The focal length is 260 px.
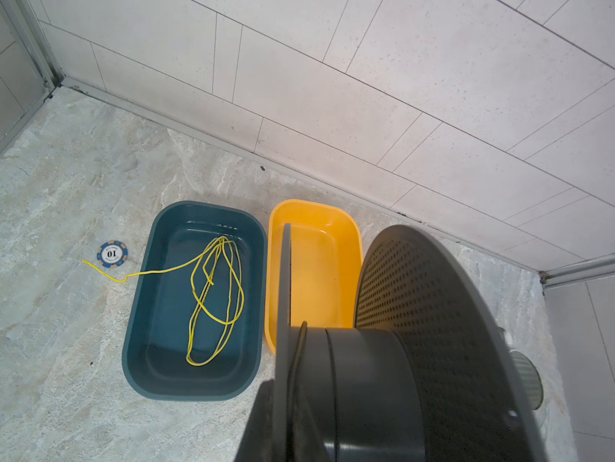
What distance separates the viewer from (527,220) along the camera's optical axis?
1.975 ft

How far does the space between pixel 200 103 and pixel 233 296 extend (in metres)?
0.34

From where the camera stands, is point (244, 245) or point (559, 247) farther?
point (559, 247)

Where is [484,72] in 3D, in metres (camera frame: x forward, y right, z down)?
(0.388, 0.231, -0.195)

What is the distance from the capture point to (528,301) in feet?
2.15

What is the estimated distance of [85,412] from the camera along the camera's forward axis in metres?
0.28

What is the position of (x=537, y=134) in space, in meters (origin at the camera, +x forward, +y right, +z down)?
(0.449, 0.344, -0.135)

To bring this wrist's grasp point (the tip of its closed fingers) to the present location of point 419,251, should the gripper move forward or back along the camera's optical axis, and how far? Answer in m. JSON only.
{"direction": "forward", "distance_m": 0.028}

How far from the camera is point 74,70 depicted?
44.6 cm

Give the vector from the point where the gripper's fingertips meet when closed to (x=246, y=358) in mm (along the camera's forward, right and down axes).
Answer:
(257, -75, 112)

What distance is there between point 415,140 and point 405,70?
122mm

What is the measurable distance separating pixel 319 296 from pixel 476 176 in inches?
14.28

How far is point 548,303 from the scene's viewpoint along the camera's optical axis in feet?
2.37

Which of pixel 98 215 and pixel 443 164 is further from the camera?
pixel 443 164

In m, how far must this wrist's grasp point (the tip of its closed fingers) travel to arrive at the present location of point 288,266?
0.04

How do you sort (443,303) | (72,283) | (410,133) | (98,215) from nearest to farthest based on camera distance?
(443,303) → (72,283) → (98,215) → (410,133)

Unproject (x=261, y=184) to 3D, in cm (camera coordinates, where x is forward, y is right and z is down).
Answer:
(50.4, -9.5, -8.4)

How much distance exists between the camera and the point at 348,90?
427mm

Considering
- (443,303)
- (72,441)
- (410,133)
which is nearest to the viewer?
(443,303)

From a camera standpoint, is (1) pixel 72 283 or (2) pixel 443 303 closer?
(2) pixel 443 303

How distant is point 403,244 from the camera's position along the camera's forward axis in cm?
13.2

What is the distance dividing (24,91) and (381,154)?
2.159ft

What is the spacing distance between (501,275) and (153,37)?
0.83 meters

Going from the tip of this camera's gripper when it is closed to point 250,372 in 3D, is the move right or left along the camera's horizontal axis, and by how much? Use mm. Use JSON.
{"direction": "left", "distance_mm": 61}

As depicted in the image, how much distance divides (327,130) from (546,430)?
0.67 metres

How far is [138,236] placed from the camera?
14.89 inches

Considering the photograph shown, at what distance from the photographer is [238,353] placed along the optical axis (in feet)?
1.19
